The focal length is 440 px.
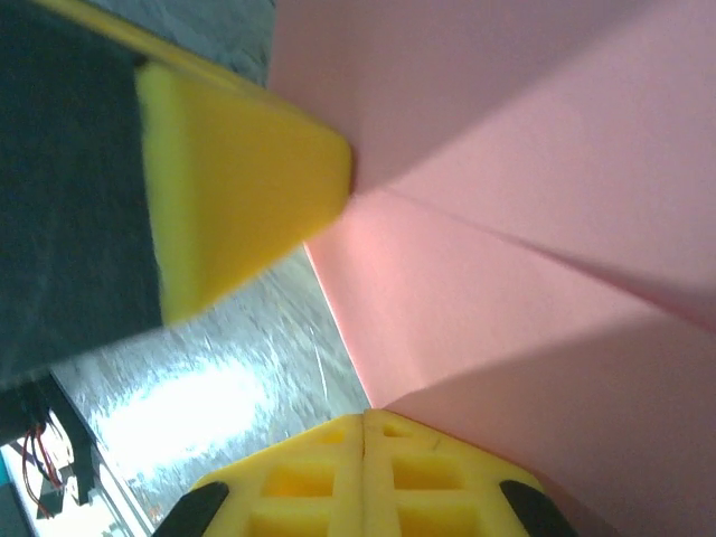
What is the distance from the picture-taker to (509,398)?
71mm

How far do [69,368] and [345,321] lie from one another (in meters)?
0.253

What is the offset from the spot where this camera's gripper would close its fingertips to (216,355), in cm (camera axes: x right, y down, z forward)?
(-4.6, -0.9, 4.3)

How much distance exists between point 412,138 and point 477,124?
1.2cm

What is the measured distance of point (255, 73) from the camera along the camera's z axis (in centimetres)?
9.6

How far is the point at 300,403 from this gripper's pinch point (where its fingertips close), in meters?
0.024

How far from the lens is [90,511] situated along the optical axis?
32.4cm

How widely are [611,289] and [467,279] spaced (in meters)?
0.021

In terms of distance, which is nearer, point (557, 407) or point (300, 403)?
point (557, 407)

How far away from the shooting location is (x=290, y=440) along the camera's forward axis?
0.078 m

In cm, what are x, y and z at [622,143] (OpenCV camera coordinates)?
(3.3, -1.5, 5.4)

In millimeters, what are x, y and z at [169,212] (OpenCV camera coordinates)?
(-24, -7, 55)

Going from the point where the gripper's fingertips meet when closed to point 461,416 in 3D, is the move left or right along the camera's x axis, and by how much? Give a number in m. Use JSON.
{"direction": "right", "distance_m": 0.017}

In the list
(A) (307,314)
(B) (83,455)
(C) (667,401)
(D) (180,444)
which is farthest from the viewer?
(B) (83,455)

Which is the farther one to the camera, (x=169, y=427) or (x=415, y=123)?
(x=169, y=427)

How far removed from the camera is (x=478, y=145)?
66mm

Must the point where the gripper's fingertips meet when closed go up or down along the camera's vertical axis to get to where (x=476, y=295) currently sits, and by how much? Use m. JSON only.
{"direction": "up", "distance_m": 0.031}

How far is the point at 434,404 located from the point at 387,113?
54 millimetres

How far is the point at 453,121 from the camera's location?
6.8 centimetres

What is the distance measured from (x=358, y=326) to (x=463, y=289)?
2.7 cm

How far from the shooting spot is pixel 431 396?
3.24 inches

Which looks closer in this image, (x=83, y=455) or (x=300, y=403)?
(x=300, y=403)

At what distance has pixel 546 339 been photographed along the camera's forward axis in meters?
0.065

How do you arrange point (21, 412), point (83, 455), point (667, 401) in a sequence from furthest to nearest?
point (21, 412) > point (83, 455) > point (667, 401)

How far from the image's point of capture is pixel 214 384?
142mm

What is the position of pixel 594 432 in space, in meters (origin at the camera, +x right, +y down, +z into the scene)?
(0.034, 0.024, 0.063)

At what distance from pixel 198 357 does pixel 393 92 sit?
11.0cm
